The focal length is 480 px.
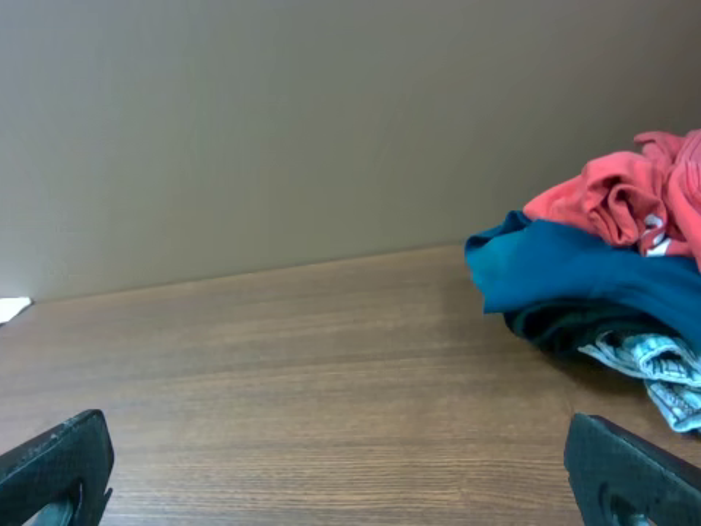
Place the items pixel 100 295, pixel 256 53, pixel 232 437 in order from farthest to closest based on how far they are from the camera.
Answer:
pixel 100 295
pixel 256 53
pixel 232 437

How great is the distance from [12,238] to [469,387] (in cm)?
71.8

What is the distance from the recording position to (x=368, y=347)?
1.501 ft

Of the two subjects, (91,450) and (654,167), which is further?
(654,167)

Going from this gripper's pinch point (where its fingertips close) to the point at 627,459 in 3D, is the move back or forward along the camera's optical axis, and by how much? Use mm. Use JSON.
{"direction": "back", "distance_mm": 18}

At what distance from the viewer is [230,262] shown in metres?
0.683

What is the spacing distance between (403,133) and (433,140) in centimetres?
3.5

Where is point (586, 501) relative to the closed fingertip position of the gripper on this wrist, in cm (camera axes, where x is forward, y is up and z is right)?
(-0.6, -1.0, 4.5)

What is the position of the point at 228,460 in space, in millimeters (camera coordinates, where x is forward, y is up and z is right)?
(364, -152, -94)

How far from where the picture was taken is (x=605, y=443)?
83 mm

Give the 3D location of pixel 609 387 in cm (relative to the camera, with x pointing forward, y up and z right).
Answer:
(34.3, -9.1, 18.9)

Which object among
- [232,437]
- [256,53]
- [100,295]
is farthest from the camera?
[100,295]

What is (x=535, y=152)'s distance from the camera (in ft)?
1.801

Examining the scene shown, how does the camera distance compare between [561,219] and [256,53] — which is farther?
[256,53]

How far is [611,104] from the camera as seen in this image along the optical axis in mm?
513

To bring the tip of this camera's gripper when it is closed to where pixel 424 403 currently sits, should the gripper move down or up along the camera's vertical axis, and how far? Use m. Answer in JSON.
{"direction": "down", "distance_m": 0.076}

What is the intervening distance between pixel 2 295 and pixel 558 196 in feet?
2.816

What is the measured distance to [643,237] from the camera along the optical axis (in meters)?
0.331

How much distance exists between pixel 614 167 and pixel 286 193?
0.387 metres

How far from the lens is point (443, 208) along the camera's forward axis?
23.54 inches

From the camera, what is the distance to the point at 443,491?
0.982ft

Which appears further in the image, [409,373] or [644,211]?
[409,373]

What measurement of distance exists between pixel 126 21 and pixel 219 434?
1.540 feet

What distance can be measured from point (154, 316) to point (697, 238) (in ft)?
1.939

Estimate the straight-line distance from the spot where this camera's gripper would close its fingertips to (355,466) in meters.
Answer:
0.261

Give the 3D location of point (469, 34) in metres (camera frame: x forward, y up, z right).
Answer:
(0.497, 0.241, 0.126)

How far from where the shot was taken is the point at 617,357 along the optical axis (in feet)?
1.042
